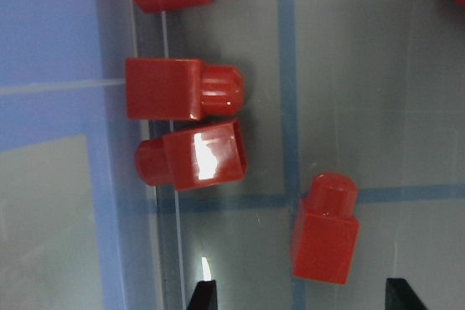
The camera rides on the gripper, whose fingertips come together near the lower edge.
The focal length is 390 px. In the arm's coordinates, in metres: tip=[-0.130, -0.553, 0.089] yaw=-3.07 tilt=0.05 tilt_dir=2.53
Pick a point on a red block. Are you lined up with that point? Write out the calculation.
Red block: at (325, 228)
Going straight down, the gripper lands at: (289, 244)
Gap right in the image ≈ 0.019 m
Gap up in the image ≈ 0.013 m
Image right, in the arm's axes = (cos(yaw), sin(yaw)) = (cos(-3.07), sin(-3.07)) = (-0.997, -0.072)
Image up, in the arm's axes = (-sin(yaw), cos(yaw)) = (0.072, -0.997)
Move = gap right × image right + gap up × image up = 0.019 × (-0.997, -0.072) + 0.013 × (0.072, -0.997) = (-0.018, -0.014) m
Goal = tip + move = (-0.130, -0.553) + (-0.018, -0.014) = (-0.148, -0.567) m
Length of the move = √((-0.018)² + (-0.014)²) = 0.023 m
Lined up (within 0.02 m)? 0.023 ≥ 0.02, so no
